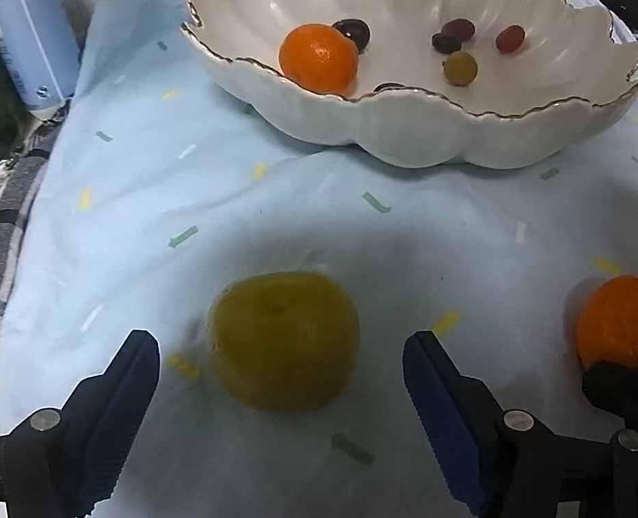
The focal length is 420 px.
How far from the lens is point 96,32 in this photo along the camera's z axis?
256mm

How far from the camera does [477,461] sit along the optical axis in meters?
0.07

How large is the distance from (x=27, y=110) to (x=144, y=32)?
113mm

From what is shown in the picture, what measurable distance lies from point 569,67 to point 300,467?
28.3 cm

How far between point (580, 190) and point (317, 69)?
0.16m

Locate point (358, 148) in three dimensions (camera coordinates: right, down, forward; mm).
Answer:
(21, -57, 215)

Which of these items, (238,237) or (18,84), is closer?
(238,237)

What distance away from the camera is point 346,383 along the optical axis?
5.10 inches

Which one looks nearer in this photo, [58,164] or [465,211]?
[465,211]

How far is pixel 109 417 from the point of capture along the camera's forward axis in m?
0.08

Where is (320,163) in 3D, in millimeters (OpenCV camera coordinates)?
(1, -48, 210)

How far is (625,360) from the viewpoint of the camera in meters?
0.12

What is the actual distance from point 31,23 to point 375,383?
296 mm

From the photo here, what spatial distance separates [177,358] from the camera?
148mm

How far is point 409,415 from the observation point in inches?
5.36

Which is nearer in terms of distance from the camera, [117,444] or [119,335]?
[117,444]

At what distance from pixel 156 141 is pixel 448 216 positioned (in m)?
0.17

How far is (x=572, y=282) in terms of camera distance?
16.4cm

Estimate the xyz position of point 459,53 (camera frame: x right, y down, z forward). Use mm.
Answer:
(91, -127, 233)

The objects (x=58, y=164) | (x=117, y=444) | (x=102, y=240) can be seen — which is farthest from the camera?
(x=58, y=164)

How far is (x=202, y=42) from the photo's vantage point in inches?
6.81

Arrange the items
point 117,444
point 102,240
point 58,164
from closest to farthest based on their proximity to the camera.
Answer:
point 117,444 → point 102,240 → point 58,164

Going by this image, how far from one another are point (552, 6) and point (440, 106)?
0.756 feet
